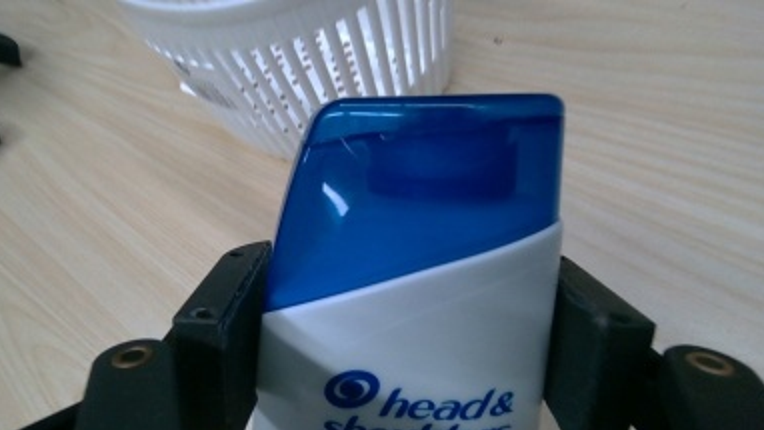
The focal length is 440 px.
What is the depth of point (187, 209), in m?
0.24
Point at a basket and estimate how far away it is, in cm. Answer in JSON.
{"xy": [269, 57], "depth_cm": 15.8}
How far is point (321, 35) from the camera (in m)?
0.16
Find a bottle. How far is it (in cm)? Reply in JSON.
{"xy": [447, 411], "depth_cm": 7.5}
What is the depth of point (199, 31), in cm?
15.1
